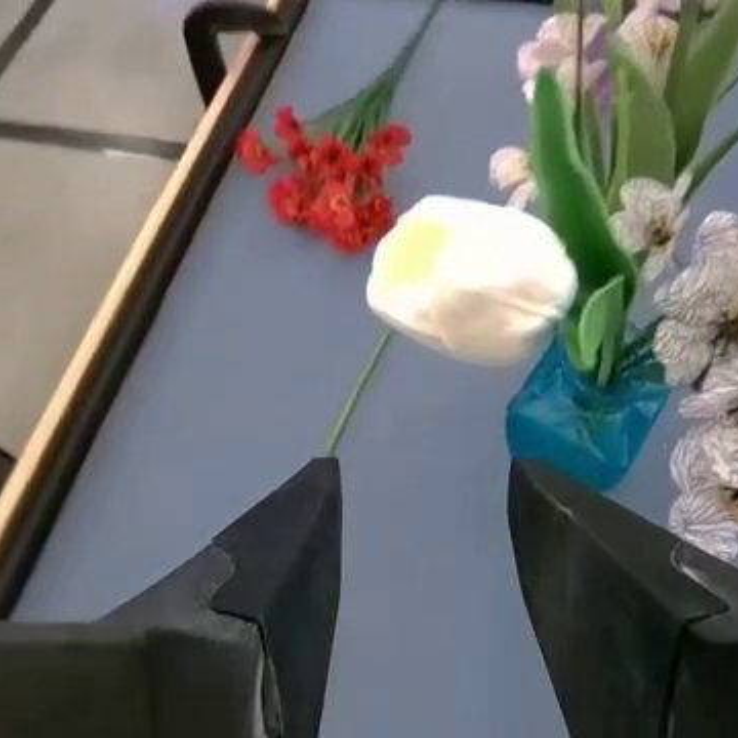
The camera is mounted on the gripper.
**Sideways, where's the white tulip seen at x=472, y=273 compared to the fingertips, in inches? Return JSON. Count right as positive.**
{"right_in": 0.4}

**depth of the stem seen at x=378, y=355
Use inches. Return JSON.**
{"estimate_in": 18.1}

**Please tell me how far I should go up or down in the tool frame to center on the white tulip seen at x=472, y=273. Use inches. Return JSON. Use signs: + is down.**
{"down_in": -1.2}

**Does the ray from the fingers go within 2 inches of the stem seen at x=378, y=355? Return JSON.**
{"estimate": false}

**How far forward is the white tulip seen at x=472, y=273, measured from the fingertips along where the gripper points, in inches? Return JSON.**
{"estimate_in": 1.0}

